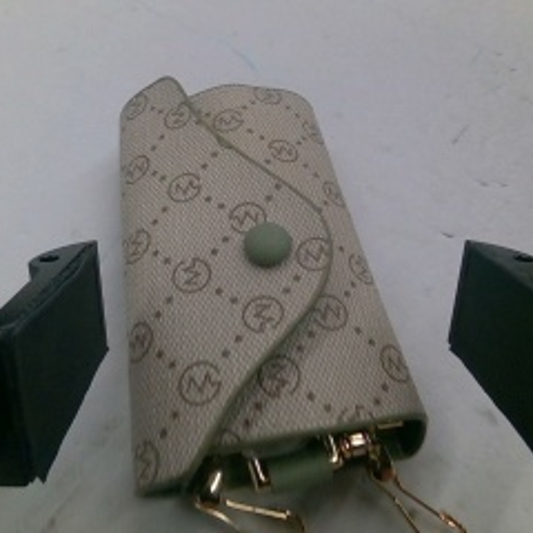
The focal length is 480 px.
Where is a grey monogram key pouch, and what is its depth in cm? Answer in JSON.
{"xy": [272, 389], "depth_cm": 9.3}
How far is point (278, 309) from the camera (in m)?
0.096
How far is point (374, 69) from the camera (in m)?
0.190
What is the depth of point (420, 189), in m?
0.158
